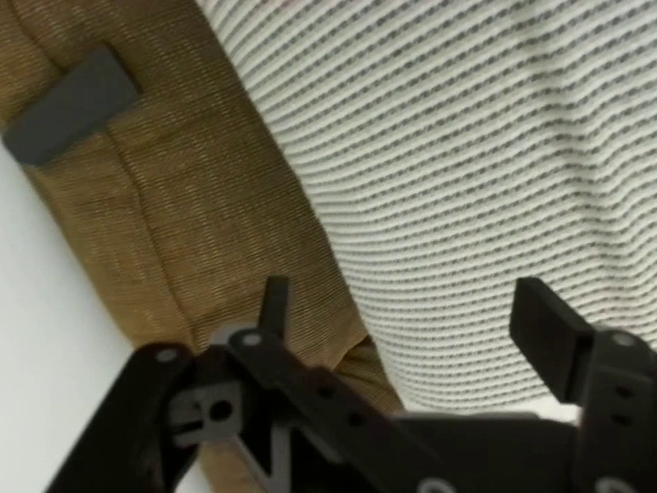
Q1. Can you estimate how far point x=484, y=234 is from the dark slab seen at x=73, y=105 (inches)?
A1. 14.2 in

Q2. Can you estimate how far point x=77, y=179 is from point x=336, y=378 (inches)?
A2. 16.8 in

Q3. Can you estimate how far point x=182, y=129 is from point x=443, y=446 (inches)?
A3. 15.6 in

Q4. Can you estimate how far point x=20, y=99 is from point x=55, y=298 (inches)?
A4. 7.6 in

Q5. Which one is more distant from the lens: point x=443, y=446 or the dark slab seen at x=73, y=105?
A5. The dark slab seen at x=73, y=105

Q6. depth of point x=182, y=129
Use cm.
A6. 43.1 cm

